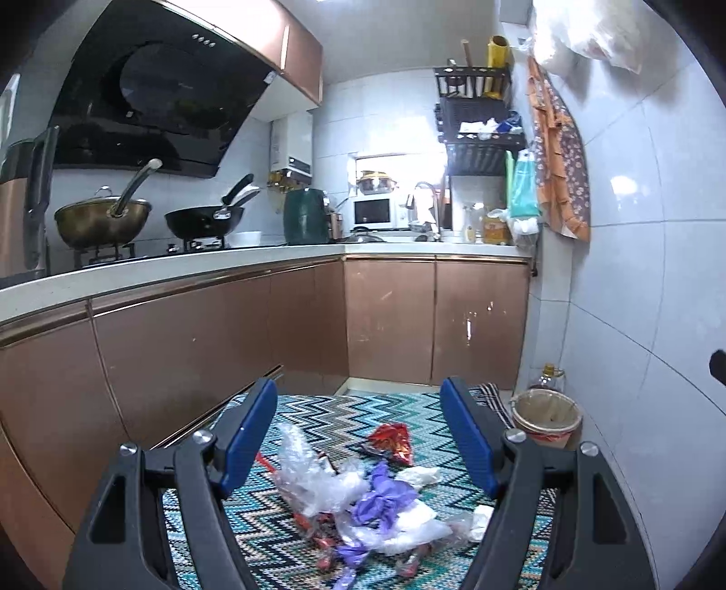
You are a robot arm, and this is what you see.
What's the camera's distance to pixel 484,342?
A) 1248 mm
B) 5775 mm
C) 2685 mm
A
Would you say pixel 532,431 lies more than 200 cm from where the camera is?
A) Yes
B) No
B
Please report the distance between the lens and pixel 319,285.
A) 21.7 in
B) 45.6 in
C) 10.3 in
B
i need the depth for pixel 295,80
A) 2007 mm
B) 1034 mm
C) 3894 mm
B
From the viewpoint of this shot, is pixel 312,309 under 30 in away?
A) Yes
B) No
B
